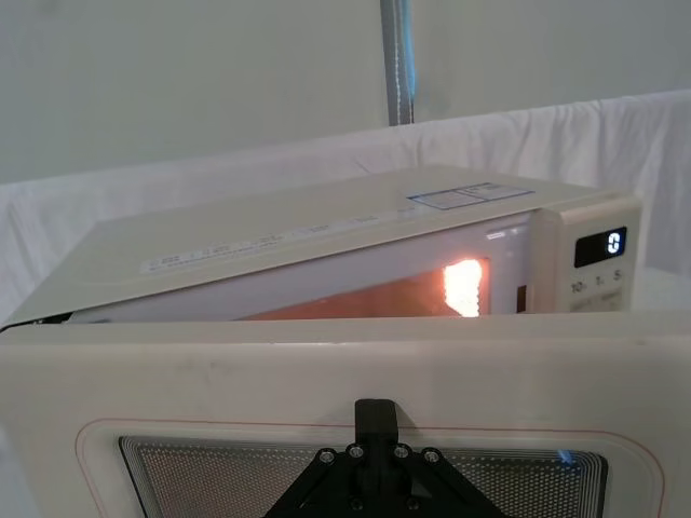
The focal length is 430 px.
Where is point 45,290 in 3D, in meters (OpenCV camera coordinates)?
(-0.188, 0.019, 0.264)

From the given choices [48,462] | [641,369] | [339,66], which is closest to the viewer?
[641,369]

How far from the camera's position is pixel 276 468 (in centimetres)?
19.0

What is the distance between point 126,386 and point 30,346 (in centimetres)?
4.9

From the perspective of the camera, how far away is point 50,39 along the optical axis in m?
0.67

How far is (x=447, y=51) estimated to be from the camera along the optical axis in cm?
85.5

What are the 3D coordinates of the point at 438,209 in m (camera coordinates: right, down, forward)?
(0.073, -0.041, 0.347)

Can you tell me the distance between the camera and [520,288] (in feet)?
1.08

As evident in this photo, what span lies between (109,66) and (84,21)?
7.1 centimetres

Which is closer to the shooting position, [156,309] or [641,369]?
[641,369]

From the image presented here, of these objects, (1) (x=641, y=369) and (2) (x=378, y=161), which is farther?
(2) (x=378, y=161)

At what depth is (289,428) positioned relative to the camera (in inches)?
7.21

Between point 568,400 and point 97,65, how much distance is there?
2.687 feet

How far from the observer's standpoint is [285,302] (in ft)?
0.86

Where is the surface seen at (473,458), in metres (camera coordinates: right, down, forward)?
(0.052, 0.083, 0.178)

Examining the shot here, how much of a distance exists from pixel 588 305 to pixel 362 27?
2.242 ft

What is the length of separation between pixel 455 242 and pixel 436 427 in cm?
15.0

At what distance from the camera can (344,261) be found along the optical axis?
26.6cm

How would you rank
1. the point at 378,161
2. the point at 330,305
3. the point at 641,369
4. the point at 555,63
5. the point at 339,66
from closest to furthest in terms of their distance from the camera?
the point at 641,369 < the point at 330,305 < the point at 378,161 < the point at 339,66 < the point at 555,63

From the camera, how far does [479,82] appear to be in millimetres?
896

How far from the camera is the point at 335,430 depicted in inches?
7.11

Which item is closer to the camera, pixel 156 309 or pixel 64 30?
pixel 156 309

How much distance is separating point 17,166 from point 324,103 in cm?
53.4
